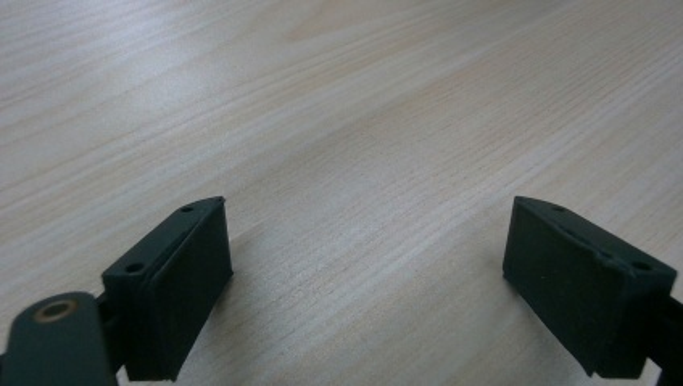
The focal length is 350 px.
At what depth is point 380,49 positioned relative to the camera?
156 millimetres

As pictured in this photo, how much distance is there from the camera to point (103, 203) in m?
0.116

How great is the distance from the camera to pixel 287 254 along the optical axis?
0.360 feet

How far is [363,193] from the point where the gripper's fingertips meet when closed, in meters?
0.011

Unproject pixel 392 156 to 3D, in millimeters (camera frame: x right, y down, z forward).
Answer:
(18, -13, 128)

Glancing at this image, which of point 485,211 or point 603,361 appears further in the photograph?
point 485,211

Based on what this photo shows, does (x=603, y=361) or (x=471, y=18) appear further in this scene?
(x=471, y=18)

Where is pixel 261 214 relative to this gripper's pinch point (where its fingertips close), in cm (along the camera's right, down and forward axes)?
(-3.6, 0.0, 0.2)

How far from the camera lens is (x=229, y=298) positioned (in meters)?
0.103

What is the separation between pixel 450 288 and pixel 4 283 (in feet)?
0.436

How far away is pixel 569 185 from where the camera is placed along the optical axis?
125 mm

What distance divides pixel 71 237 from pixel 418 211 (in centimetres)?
11.2

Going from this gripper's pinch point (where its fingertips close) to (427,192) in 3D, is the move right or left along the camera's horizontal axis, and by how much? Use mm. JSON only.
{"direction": "right", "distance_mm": 20}

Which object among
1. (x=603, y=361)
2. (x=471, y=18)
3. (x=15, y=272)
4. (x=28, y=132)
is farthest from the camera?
(x=471, y=18)

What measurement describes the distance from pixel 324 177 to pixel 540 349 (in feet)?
0.275

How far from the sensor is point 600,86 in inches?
5.88

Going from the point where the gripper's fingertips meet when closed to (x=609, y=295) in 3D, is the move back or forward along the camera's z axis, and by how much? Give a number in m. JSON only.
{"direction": "back", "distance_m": 0.050}

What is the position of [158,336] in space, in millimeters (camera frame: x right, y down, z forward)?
(-32, 25, 60)

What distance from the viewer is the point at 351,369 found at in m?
0.095

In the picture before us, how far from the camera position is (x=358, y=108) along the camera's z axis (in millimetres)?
139

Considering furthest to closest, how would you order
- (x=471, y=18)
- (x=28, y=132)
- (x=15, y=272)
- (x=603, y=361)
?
(x=471, y=18) → (x=28, y=132) → (x=15, y=272) → (x=603, y=361)

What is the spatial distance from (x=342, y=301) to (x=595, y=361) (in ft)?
0.200

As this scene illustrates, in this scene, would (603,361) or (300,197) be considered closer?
(603,361)

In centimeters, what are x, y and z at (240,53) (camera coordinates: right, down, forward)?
(-4.4, -6.1, 15.2)

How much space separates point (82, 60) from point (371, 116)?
0.409ft

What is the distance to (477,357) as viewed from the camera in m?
0.097

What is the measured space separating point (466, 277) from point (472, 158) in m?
0.046
